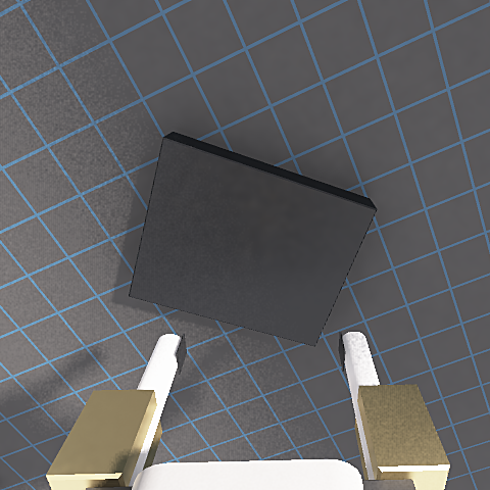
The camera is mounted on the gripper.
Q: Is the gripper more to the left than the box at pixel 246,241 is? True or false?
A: False.
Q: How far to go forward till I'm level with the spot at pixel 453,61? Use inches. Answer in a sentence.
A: Depth-wise, along the approach, the spot at pixel 453,61 lies in front of the fingers by 3.3 inches.
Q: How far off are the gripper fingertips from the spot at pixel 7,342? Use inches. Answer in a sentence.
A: Measured from the fingertips, the spot at pixel 7,342 is 8.4 inches away.
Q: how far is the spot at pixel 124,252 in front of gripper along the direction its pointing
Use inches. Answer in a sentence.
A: In the gripper's forward direction, the gap from the tips to the spot at pixel 124,252 measures 3.2 inches.
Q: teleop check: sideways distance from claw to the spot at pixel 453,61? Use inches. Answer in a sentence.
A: In the left-right direction, the spot at pixel 453,61 is displaced from the claw by 4.2 inches right.
